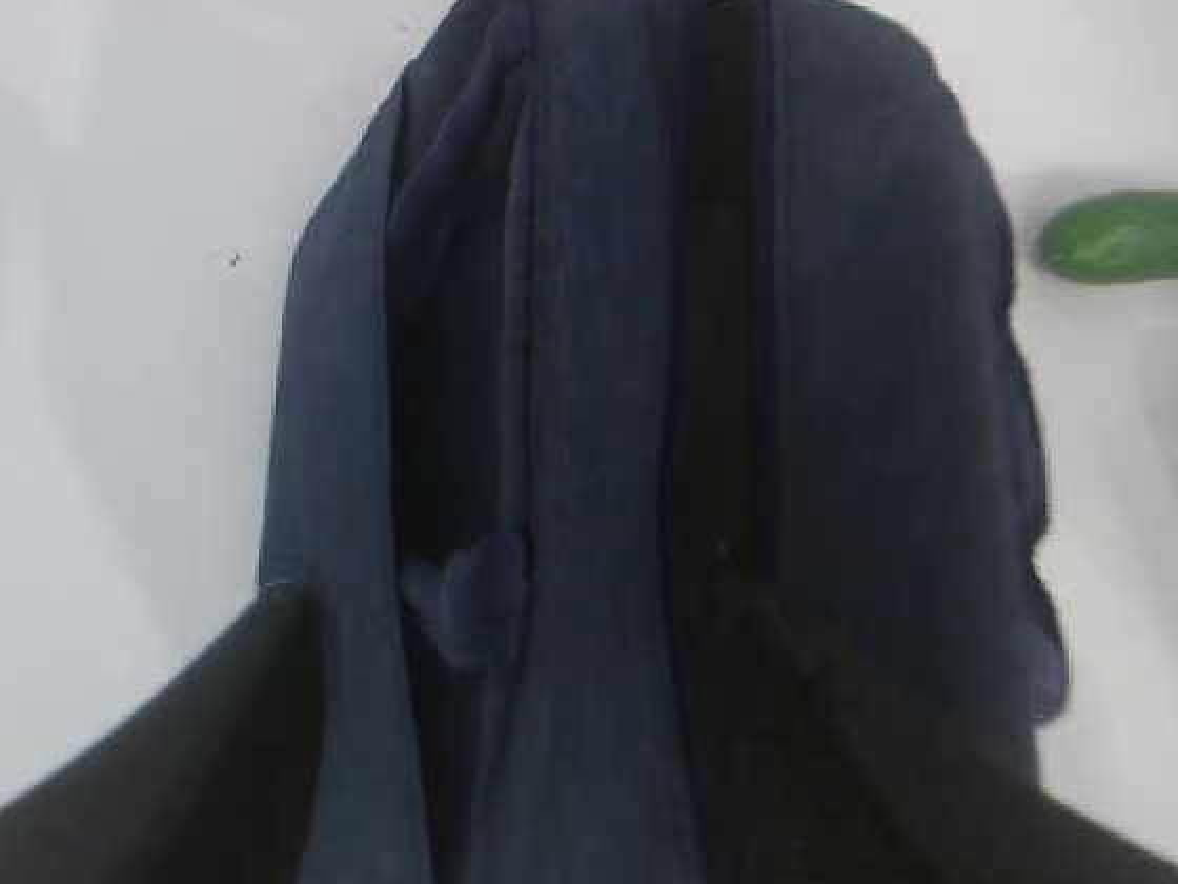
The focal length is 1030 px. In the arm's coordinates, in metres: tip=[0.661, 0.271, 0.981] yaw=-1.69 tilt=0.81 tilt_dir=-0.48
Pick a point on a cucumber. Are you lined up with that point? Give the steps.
Cucumber: pixel (1111, 236)
Where the gripper would land if lowered straight down: (260, 747)
Error right in the picture ≈ 0.321 m
Error up in the picture ≈ 0.205 m
Picture right, in the arm's axes = (cos(yaw), sin(yaw)) = (cos(-1.69), sin(-1.69)) = (-0.119, -0.993)
Picture up, in the arm's axes = (-sin(yaw), cos(yaw)) = (0.993, -0.119)
Move = error right × picture right + error up × picture up = 0.321 × (-0.119, -0.993) + 0.205 × (0.993, -0.119) = (0.165, -0.343) m
New position = tip + move = (0.661, 0.271) + (0.165, -0.343) = (0.826, -0.072) m
Length of the move = √(0.165² + (-0.343)²) = 0.381 m
Lined up (within 0.02 m)? 0.381 ≥ 0.02, so no
